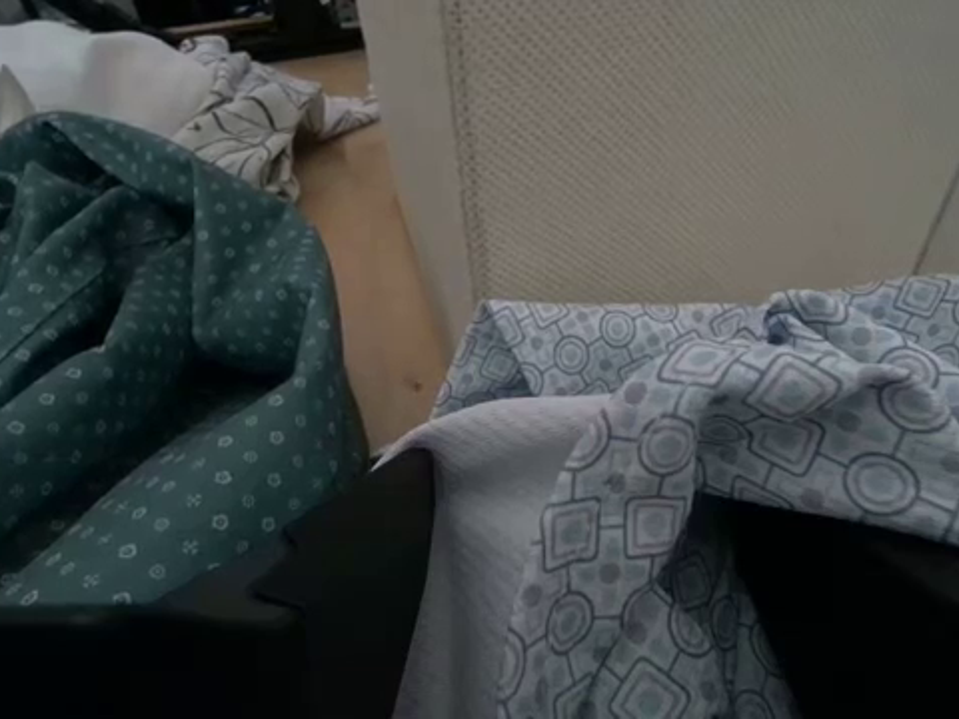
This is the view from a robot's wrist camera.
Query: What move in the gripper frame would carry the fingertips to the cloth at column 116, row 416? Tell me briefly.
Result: You'd move 126mm left, 23mm down and 70mm forward.
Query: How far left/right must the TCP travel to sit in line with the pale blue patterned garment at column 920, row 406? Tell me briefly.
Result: 31mm right.
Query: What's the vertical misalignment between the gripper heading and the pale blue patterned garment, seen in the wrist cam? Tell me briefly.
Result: Roughly 28mm up.
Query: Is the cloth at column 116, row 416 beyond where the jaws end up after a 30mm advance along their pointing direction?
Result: Yes
